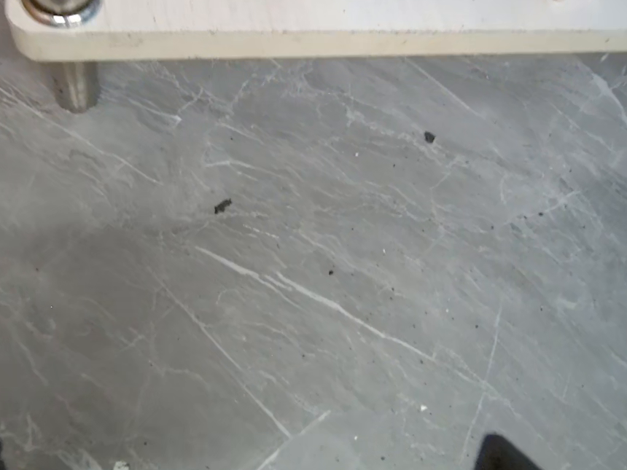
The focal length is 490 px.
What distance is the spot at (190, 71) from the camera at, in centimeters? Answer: Around 25.7 centimeters
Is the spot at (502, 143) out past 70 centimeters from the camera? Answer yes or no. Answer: No
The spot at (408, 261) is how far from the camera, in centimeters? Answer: Around 26.6 centimeters
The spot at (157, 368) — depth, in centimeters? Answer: Around 20.8 centimeters
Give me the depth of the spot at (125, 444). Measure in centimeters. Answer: Around 19.6 centimeters
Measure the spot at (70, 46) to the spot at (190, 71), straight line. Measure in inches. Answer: Around 3.5 inches
